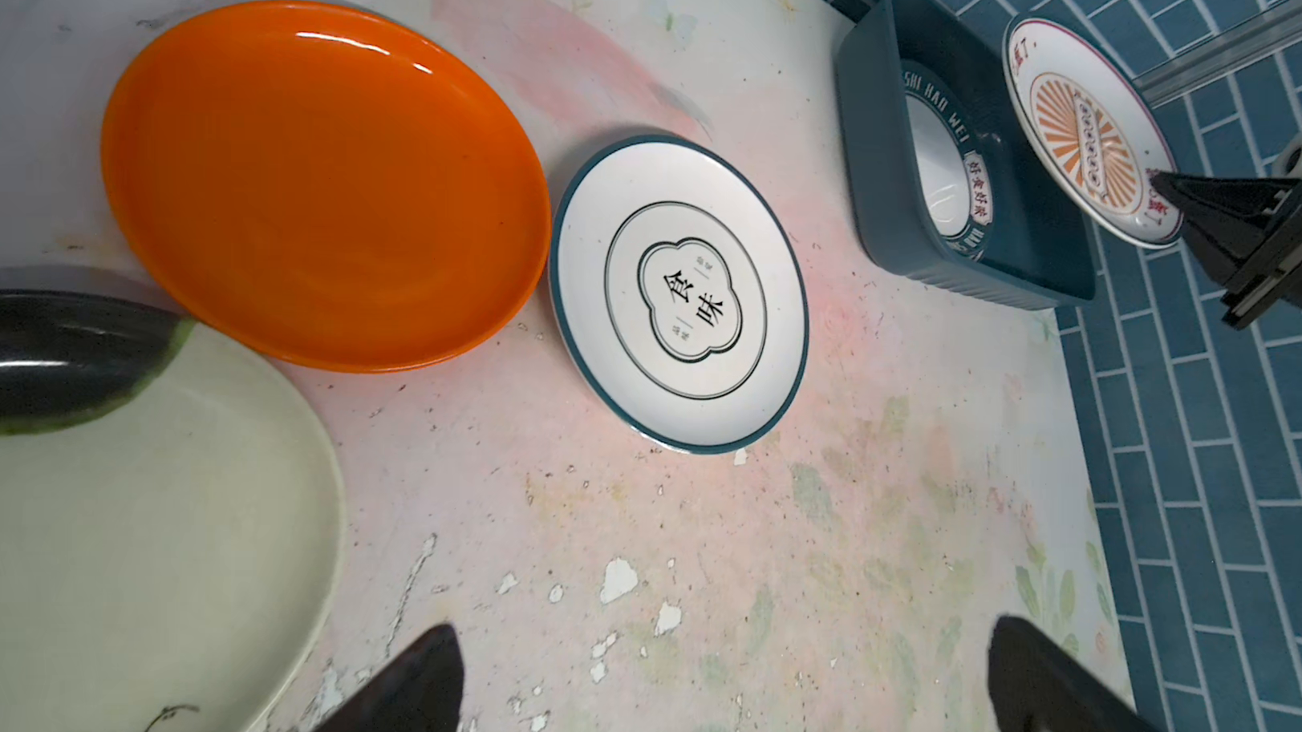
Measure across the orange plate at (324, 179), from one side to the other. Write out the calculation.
True span ≈ 14.4 cm
Edge pixels: (241, 340), (410, 31)
Apparent span = √((410 − 241)² + (340 − 31)²) = 352 px
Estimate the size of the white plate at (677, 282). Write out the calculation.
True span ≈ 17.7 cm
Edge pixels: (601, 152), (756, 438)
Apparent span = √((756 − 601)² + (438 − 152)²) = 325 px
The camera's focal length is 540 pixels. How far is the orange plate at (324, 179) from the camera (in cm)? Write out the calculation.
Distance = focal length × true span ÷ apparent span = 540 × 14.4 ÷ 352 = 22.1 cm
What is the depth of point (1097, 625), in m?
0.58
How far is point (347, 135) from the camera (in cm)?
23.4
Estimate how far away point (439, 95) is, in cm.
25.7
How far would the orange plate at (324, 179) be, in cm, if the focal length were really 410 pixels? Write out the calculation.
Distance = focal length × true span ÷ apparent span = 410 × 14.4 ÷ 352 = 16.8 cm
